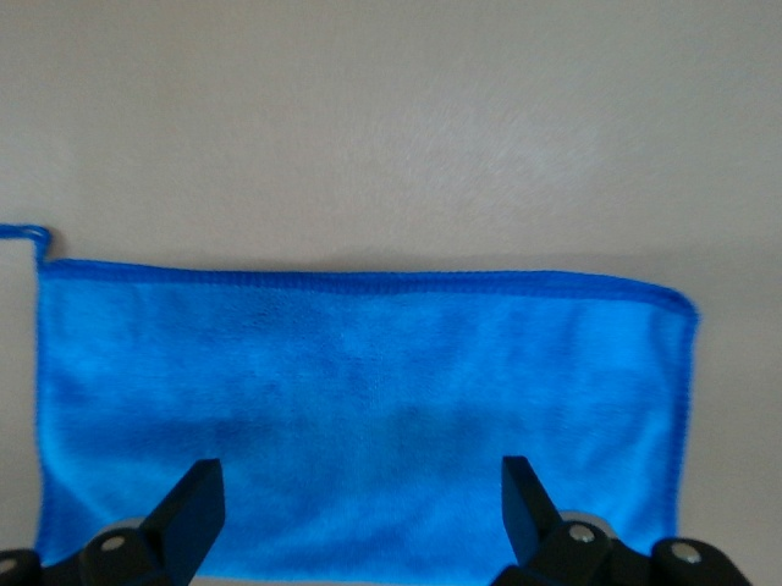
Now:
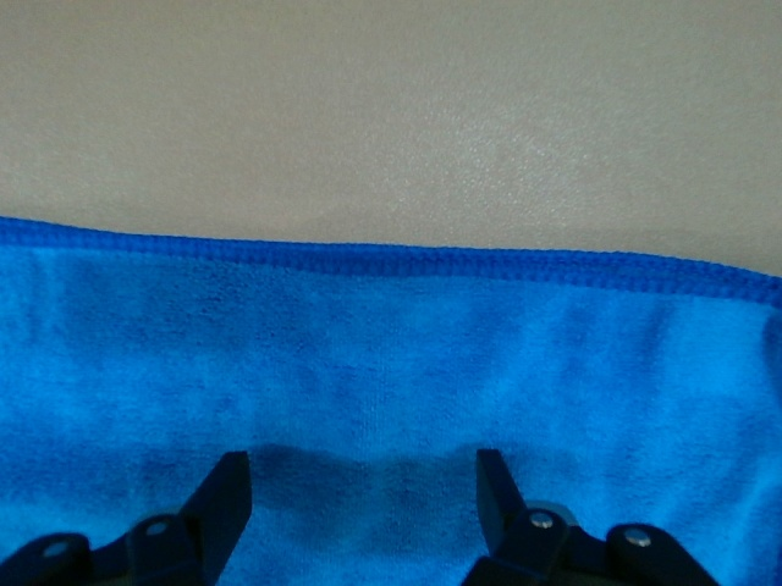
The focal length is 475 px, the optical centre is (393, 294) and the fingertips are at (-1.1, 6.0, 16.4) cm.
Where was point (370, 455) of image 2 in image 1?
[375, 419]
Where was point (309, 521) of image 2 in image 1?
[333, 469]
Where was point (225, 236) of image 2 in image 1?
[267, 269]
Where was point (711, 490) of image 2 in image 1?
[617, 436]
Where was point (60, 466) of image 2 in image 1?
[158, 435]
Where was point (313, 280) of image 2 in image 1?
[330, 298]
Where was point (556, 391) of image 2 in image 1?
[504, 370]
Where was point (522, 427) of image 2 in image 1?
[482, 397]
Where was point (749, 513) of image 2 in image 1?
[646, 451]
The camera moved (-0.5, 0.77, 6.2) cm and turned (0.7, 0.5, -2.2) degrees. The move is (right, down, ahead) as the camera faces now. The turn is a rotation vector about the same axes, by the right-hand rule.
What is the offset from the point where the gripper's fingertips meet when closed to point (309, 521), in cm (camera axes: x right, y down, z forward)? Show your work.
Same point in image 1: (333, 469)
Lens distortion: small
Corrected for the turn = (333, 469) rotated by (-0.7, -0.5, 2.2) degrees = (322, 473)
Shift in y = 473 - 521 = -48 px
Pixels from centre = 473 - 294 = 179 px
Depth = (focal length * move down - pixels from centre * move ahead) / shift = (475 * 0.77 - 179 * 6.2) / (-48) = (365.75 - 1109.8) / (-48) = -744.05 / (-48) = 15.5 cm
Right of the camera = (x - centre x) * depth / focal length = (309 - 393) * 15.5 / 475 = -2.7 cm
Down from the camera = (y - centre y) * depth / focal length = (521 - 294) * 15.5 / 475 = 7.4 cm
From the fingertips = (right, down, depth) - fingertips = (-2.7, 7.4, 15.5) - (-1.1, 6.0, 16.4) = (-1.6, 1.4, -0.9) cm
Between the fingers? maybe
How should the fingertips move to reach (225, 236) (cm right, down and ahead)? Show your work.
Same point in image 1: (267, 269)
Lens distortion: small
Corrected for the turn = (267, 269) rotated by (-0.7, -0.5, 2.2) degrees = (264, 270)
Shift in x = 264 - 225 = 39 px
Pixels from centre = 264 - 393 = -129 px
Depth = (focal length * move right - pixels from centre * move ahead) / shift = (475 * (-0.5) - (-129) * 6.2) / 39 = (-237.5 - (-799.8)) / 39 = 562.3 / 39 = 14.4 cm
Right of the camera = (x - centre x) * depth / focal length = (225 - 393) * 14.4 / 475 = -5.1 cm
Down from the camera = (y - centre y) * depth / focal length = (236 - 294) * 14.4 / 475 = -1.8 cm
From the fingertips = (right, down, depth) - fingertips = (-5.1, -1.8, 14.4) - (-1.1, 6.0, 16.4) = (-4.0, -7.8, -2.0) cm
Between the fingers? no
